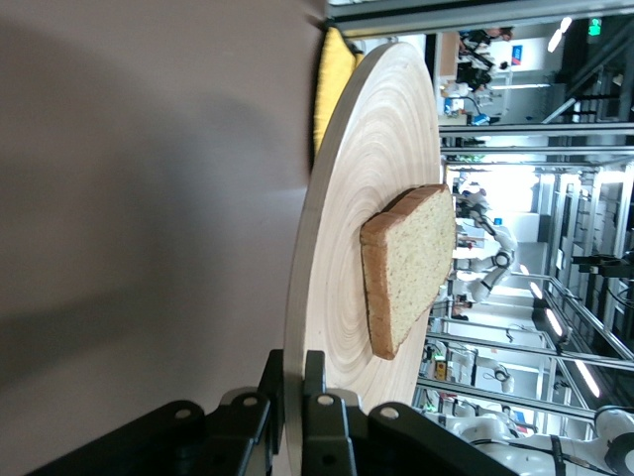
depth of the toast at x=411, y=268
28.9 cm.
Can you measure the spot at pixel x=36, y=264 to the toast at x=411, y=268?
24.0 cm.
Depth to the spot at pixel x=96, y=271, please.
24.9 cm.
Please tell me the depth of the spot at pixel x=269, y=403 as seen from the camera.
12.0 cm.
Does the spot at pixel x=290, y=157 appear deeper in the image than the plate at x=342, y=228? Answer yes or no.
Yes.
Which lies at the greater depth: the spot at pixel x=163, y=348 or the spot at pixel x=289, y=392?
The spot at pixel x=163, y=348.
The plate at x=342, y=228 and the spot at pixel x=96, y=271: distance?
16.3 cm.
